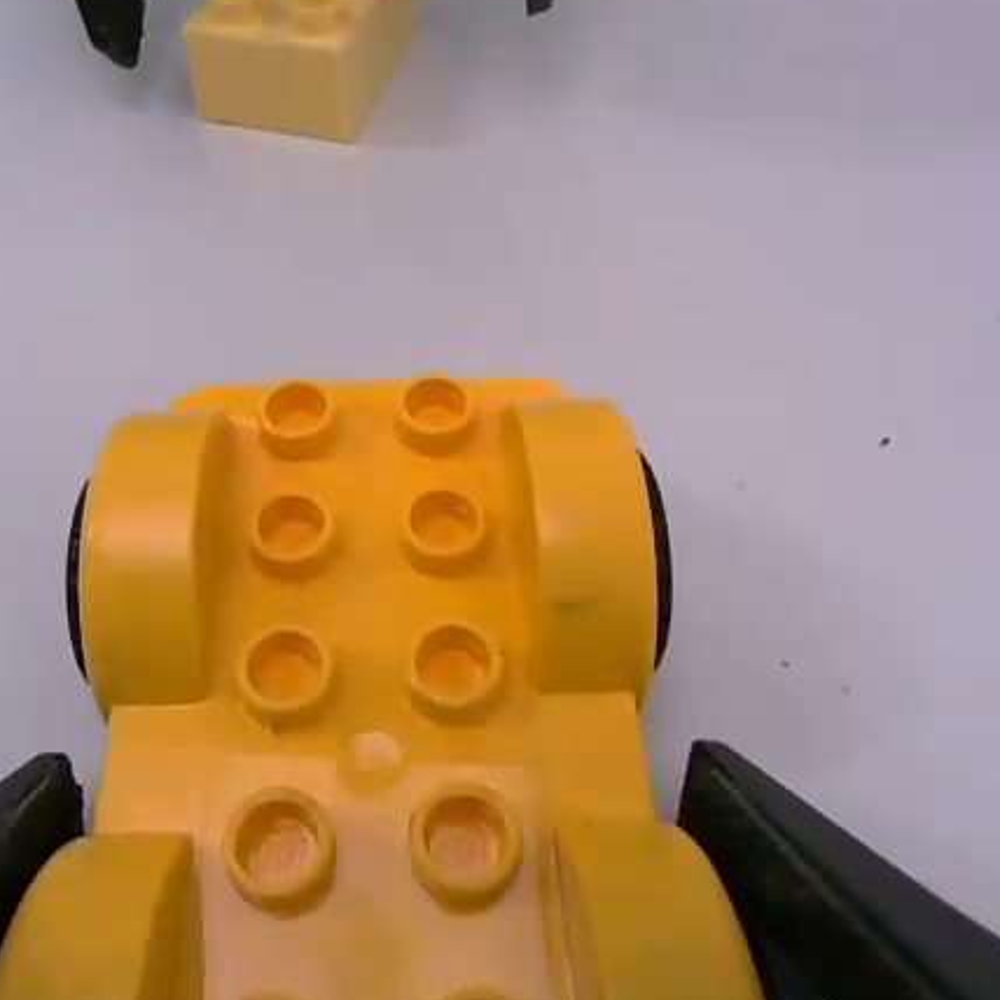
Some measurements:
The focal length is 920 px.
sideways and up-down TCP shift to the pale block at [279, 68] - 0.8 inches to the left, 2.5 inches up
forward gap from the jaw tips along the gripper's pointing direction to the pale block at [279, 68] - 4.6 inches
